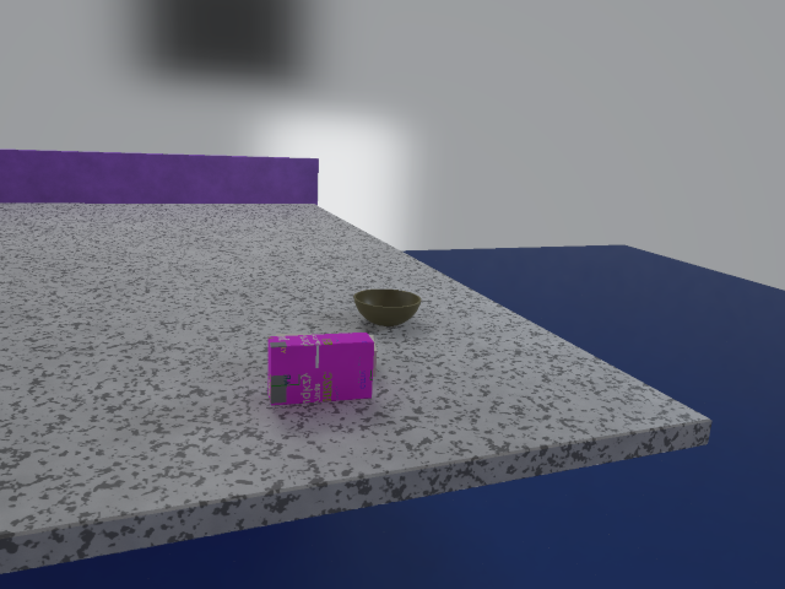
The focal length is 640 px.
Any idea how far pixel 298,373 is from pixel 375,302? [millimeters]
319
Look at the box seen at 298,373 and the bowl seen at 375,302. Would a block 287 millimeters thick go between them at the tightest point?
No.
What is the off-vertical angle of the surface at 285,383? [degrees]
0
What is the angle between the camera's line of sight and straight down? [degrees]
75
